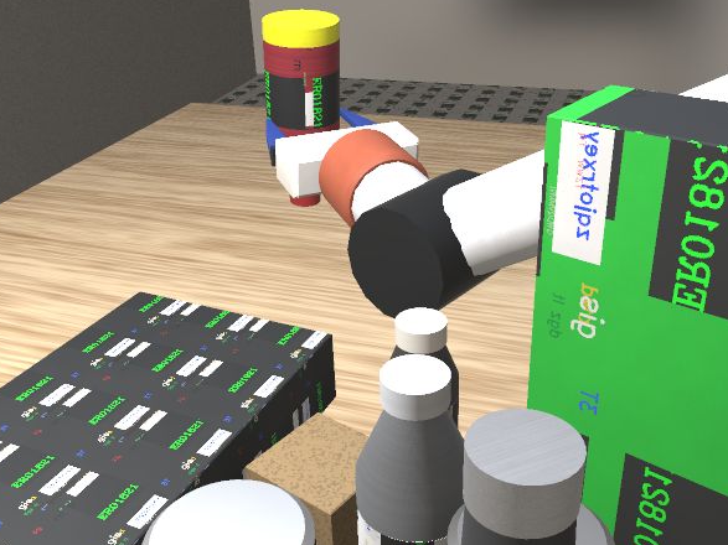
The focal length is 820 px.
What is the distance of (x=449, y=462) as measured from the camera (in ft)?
1.13

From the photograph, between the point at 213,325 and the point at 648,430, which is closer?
the point at 648,430

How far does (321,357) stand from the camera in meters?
0.58

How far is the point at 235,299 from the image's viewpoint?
0.76 m

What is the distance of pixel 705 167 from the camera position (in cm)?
28.2

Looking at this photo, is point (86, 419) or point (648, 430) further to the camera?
point (86, 419)

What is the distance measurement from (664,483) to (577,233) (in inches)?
4.47

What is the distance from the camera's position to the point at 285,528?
13.64 inches

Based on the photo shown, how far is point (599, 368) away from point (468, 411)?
259mm

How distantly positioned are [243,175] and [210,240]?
0.20 meters

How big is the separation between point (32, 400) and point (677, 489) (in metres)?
0.39

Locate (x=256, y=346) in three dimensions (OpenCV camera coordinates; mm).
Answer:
(-76, 52, 577)

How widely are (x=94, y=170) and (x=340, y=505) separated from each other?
0.79m

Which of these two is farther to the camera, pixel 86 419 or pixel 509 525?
pixel 86 419

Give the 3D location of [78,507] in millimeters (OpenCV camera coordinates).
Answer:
(-154, 127, 439)

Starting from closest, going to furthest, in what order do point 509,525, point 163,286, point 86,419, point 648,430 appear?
point 509,525
point 648,430
point 86,419
point 163,286

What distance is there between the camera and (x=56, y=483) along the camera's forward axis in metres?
0.46

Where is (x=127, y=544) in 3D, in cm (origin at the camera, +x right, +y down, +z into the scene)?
(-12.1, 13.9, 41.3)

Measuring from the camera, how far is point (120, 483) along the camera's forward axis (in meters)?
0.45

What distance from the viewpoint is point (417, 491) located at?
34.0 centimetres

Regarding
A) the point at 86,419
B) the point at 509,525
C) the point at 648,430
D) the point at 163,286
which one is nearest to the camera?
the point at 509,525

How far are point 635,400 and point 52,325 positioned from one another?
21.71 inches

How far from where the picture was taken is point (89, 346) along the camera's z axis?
585mm
